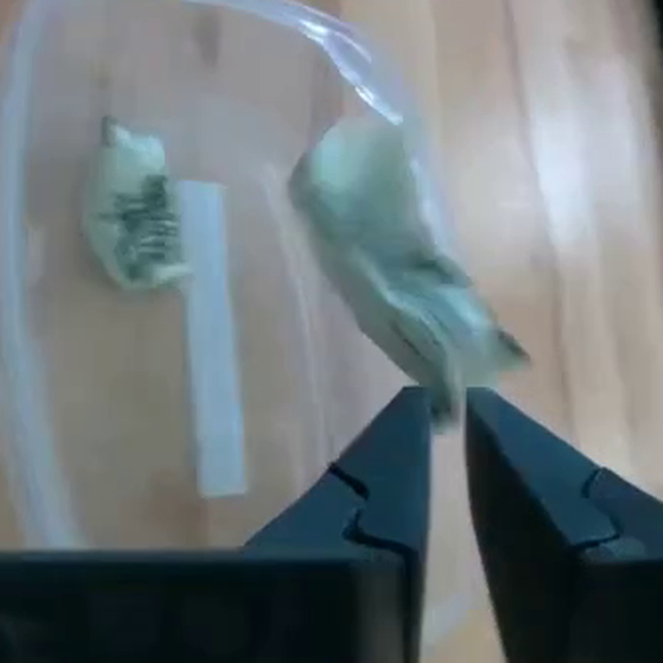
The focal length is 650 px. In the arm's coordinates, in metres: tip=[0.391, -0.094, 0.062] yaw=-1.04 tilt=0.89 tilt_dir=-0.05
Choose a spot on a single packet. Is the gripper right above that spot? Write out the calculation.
Single packet: pixel (447, 380)
Going straight down, the gripper lands at: (282, 467)
Gap right in the image ≈ -0.004 m
Gap up in the image ≈ 0.007 m
Image right, in the arm's axes = (cos(yaw), sin(yaw)) = (cos(-1.04), sin(-1.04)) = (0.506, -0.862)
Image up, in the arm's axes = (-sin(yaw), cos(yaw)) = (0.862, 0.506)
Move = gap right · image right + gap up · image up = -0.004 · (0.506, -0.862) + 0.007 · (0.862, 0.506) = (0.004, 0.007) m
Target = tip + move = (0.391, -0.094) + (0.004, 0.007) = (0.395, -0.087) m
Distance to move = √(0.004² + 0.007²) = 0.008 m
Lined up (within 0.02 m)? 0.008 < 0.02, so yes
